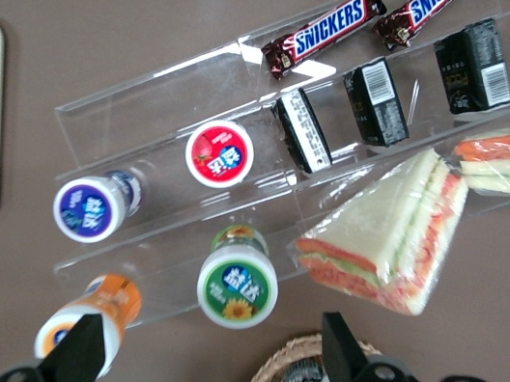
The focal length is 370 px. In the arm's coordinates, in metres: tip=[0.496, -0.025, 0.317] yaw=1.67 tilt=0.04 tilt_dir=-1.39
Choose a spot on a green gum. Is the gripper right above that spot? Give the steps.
Green gum: at (238, 282)
Spot straight below the gripper: (233, 246)
Offset right in the image ≈ 0.003 m
Offset up in the image ≈ -0.021 m
Image right, in the arm's axes = (cos(yaw), sin(yaw)) = (cos(1.67), sin(1.67)) = (-0.099, 0.995)
Image up, in the arm's axes = (-sin(yaw), cos(yaw)) = (-0.995, -0.099)
Move = offset right * image right + offset up * image up = 0.003 * (-0.099, 0.995) + (-0.021) * (-0.995, -0.099) = (0.021, 0.005) m
New position = tip + move = (0.496, -0.025) + (0.021, 0.005) = (0.517, -0.020) m
Distance to move = sqrt(0.021^2 + 0.005^2) = 0.022 m
Lined up (within 0.02 m)? 0.022 >= 0.02, so no
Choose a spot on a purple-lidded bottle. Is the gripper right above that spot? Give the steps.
Purple-lidded bottle: at (91, 208)
Spot straight below the gripper: (233, 246)
Offset right in the image ≈ -0.121 m
Offset up in the image ≈ 0.019 m
Image right, in the arm's axes = (cos(yaw), sin(yaw)) = (cos(1.67), sin(1.67)) = (-0.099, 0.995)
Image up, in the arm's axes = (-sin(yaw), cos(yaw)) = (-0.995, -0.099)
Move = offset right * image right + offset up * image up = -0.121 * (-0.099, 0.995) + 0.019 * (-0.995, -0.099) = (-0.007, -0.122) m
New position = tip + move = (0.496, -0.025) + (-0.007, -0.122) = (0.489, -0.147) m
Distance to move = sqrt((-0.007)^2 + (-0.122)^2) = 0.122 m
Lined up (within 0.02 m)? 0.122 >= 0.02, so no
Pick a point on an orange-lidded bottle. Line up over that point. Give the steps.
Orange-lidded bottle: at (116, 298)
Spot straight below the gripper: (233, 246)
Offset right in the image ≈ -0.100 m
Offset up in the image ≈ -0.053 m
Image right, in the arm's axes = (cos(yaw), sin(yaw)) = (cos(1.67), sin(1.67)) = (-0.099, 0.995)
Image up, in the arm's axes = (-sin(yaw), cos(yaw)) = (-0.995, -0.099)
Move = offset right * image right + offset up * image up = -0.100 * (-0.099, 0.995) + (-0.053) * (-0.995, -0.099) = (0.063, -0.094) m
New position = tip + move = (0.496, -0.025) + (0.063, -0.094) = (0.559, -0.119) m
Distance to move = sqrt(0.063^2 + (-0.094)^2) = 0.113 m
Lined up before the move (within 0.02 m)? 0.113 >= 0.02, so no
